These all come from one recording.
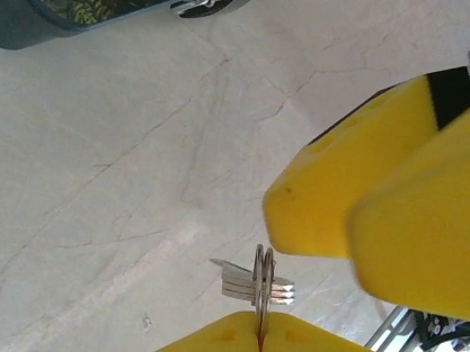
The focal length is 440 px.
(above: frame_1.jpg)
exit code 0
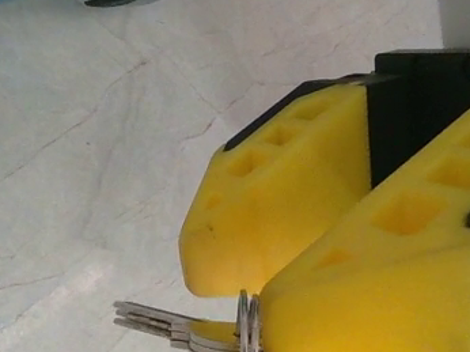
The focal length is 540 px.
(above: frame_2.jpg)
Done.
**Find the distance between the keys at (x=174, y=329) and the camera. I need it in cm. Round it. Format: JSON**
{"estimate_cm": 10}

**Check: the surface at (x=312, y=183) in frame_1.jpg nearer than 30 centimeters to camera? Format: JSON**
{"estimate": true}

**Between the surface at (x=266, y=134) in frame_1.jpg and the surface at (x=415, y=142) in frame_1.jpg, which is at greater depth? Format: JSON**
{"estimate": "surface at (x=266, y=134) in frame_1.jpg"}

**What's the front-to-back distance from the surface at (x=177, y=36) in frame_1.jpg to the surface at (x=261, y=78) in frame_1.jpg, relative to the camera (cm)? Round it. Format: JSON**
{"estimate_cm": 4}

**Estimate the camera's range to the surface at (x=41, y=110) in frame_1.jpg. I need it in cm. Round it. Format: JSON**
{"estimate_cm": 20}

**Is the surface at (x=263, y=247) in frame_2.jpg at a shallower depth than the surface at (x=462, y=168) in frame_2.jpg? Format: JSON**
{"estimate": false}

